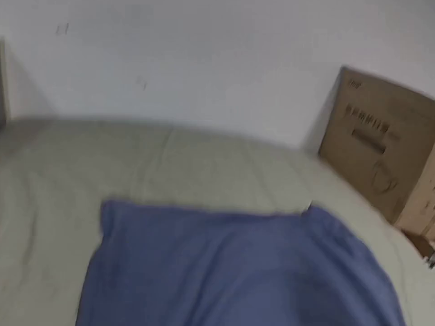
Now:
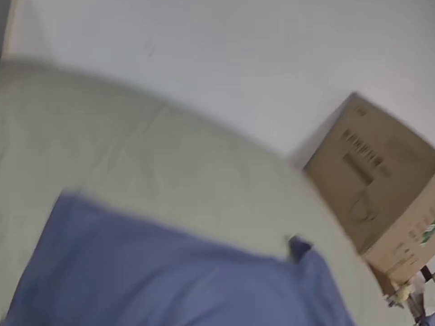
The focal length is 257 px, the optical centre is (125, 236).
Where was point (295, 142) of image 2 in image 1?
[302, 132]
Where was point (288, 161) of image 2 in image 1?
[301, 151]
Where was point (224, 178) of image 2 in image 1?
[246, 188]
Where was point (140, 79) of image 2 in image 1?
[142, 111]
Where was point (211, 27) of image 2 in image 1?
[193, 44]
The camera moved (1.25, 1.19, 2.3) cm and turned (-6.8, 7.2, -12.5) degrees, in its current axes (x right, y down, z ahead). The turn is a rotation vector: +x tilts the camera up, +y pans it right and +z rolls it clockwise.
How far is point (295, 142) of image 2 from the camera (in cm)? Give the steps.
In image 1: (302, 132)
Lens distortion: too large to triangulate
Depth by eye ≈ 102.9 cm
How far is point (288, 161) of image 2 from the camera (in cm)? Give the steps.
In image 1: (301, 151)
Lens distortion: too large to triangulate
Depth by eye ≈ 99.4 cm
